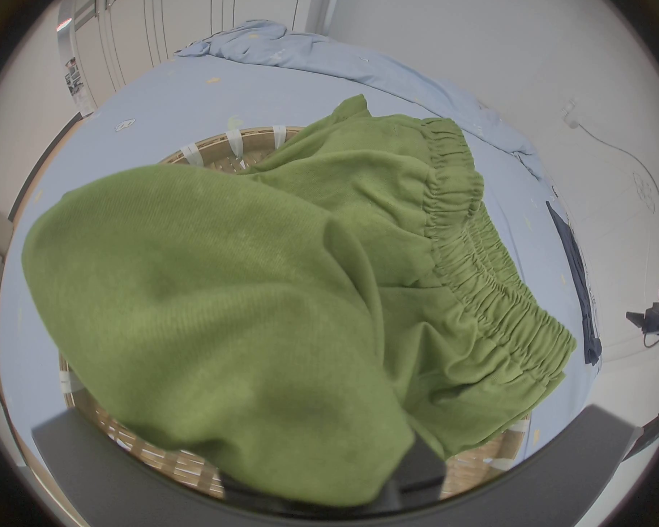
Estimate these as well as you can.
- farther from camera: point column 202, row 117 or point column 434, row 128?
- point column 202, row 117
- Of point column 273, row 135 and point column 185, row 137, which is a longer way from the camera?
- point column 185, row 137
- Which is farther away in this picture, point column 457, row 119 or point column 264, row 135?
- point column 457, row 119
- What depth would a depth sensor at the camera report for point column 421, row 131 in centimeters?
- 9 cm
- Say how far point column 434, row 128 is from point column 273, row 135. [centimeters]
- 10 cm
